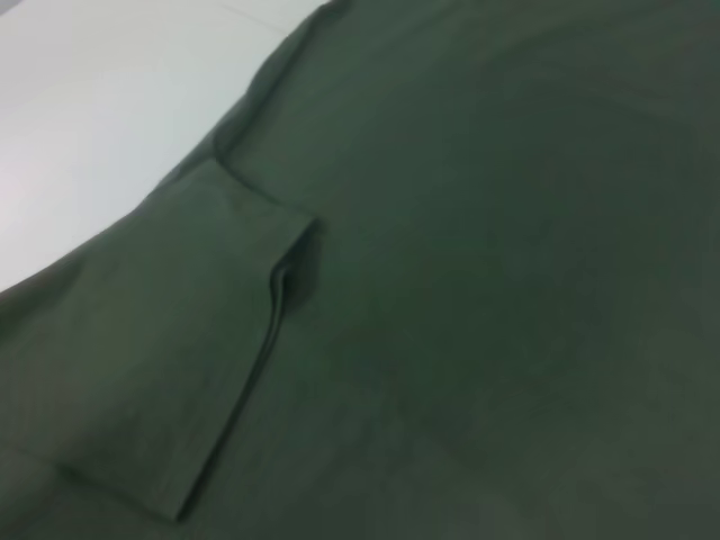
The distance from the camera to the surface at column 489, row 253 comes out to 35 centimetres.
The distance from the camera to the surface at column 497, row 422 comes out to 30 centimetres.
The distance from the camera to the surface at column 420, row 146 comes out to 41 centimetres.
